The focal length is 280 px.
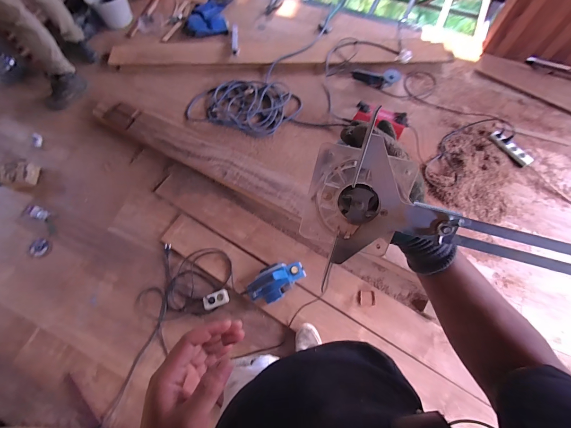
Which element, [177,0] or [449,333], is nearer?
[449,333]

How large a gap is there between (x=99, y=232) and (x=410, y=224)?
1522 mm

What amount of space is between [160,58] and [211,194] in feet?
3.349

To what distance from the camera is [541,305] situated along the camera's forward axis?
122.2cm

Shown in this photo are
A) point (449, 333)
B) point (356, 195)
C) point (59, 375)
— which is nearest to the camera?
point (356, 195)

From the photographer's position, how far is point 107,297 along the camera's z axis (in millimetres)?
1268

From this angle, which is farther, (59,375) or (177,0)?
(177,0)

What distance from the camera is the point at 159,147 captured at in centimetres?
150.2

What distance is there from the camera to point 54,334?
1223mm

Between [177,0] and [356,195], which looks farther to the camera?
[177,0]

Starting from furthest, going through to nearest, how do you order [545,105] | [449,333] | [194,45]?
[194,45], [545,105], [449,333]

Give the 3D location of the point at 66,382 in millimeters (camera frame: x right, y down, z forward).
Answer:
(-894, 691, 1136)

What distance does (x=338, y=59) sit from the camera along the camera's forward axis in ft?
5.547

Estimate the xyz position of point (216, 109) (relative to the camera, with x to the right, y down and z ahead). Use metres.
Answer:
(-0.402, -0.609, 1.621)

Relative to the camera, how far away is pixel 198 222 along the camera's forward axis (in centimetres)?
139.8

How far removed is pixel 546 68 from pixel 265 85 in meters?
1.605

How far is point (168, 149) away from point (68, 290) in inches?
32.10

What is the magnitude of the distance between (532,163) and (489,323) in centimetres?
155.2

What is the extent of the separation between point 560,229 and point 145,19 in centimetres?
265.2

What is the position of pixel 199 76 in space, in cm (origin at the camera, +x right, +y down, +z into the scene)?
(-51.7, -82.7, 167.2)

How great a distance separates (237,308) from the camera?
125.3cm

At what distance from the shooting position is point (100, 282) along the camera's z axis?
4.233 feet

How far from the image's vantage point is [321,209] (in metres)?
0.249
